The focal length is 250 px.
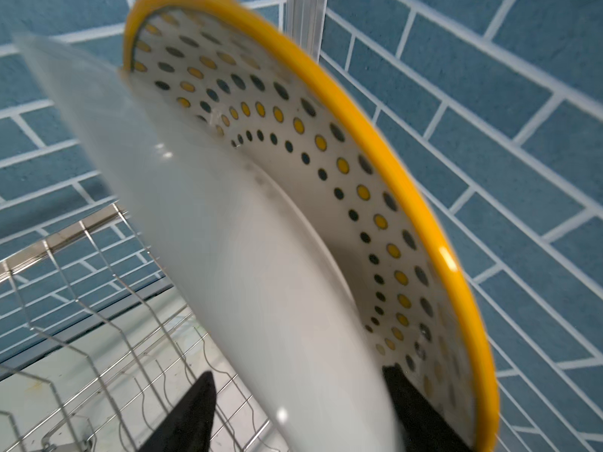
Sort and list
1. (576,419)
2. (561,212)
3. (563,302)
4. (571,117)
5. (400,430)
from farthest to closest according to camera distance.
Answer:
1. (576,419)
2. (563,302)
3. (561,212)
4. (571,117)
5. (400,430)

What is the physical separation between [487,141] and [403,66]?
10.3 cm

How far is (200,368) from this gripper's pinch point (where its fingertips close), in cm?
40.7

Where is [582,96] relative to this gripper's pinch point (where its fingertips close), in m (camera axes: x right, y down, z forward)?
(0.178, -0.129, 0.074)

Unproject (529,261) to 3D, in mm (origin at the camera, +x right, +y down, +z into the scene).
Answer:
(200, 29, 230)

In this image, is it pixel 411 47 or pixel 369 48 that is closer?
pixel 411 47

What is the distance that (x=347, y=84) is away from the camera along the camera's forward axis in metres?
0.329

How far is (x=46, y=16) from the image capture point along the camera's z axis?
0.193 metres

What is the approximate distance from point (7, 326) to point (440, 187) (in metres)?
0.624

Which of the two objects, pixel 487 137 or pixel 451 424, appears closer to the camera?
pixel 451 424

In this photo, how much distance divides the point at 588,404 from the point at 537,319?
80 millimetres

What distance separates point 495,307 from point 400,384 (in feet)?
0.858

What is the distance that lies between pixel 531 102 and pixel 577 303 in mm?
154

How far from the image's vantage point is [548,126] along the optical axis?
0.186 meters

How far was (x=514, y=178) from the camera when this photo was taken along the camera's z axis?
0.215 metres

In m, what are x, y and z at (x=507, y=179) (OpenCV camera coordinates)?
(0.171, -0.036, 0.219)

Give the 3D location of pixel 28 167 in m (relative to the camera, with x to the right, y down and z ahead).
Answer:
(-0.273, -0.054, 0.245)

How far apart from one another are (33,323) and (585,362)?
2.287ft

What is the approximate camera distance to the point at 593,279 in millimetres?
198

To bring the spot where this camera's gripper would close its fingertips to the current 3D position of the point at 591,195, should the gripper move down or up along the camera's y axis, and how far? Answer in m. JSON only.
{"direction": "up", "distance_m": 0.073}

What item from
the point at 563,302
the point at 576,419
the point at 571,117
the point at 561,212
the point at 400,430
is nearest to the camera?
the point at 400,430

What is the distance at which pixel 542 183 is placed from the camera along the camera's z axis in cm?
20.1

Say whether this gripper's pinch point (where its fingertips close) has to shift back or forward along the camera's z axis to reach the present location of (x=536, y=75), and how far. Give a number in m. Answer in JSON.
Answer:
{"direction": "forward", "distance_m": 0.087}

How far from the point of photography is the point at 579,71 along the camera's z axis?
16.5 centimetres

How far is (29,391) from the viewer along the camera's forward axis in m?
0.375

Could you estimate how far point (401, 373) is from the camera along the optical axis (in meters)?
0.088
